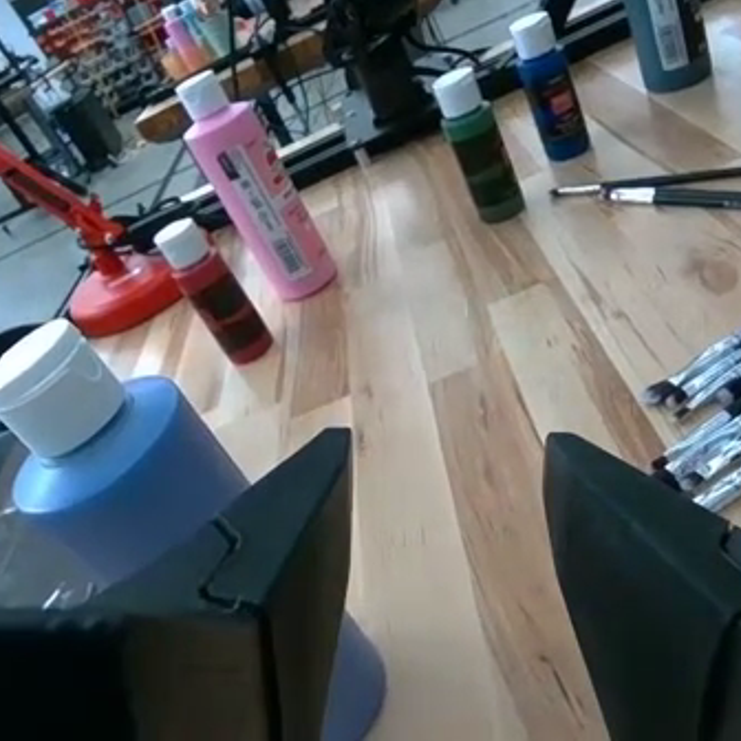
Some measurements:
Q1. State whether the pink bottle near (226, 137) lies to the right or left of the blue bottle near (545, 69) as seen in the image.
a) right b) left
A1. b

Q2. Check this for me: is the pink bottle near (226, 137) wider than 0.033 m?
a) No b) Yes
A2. b

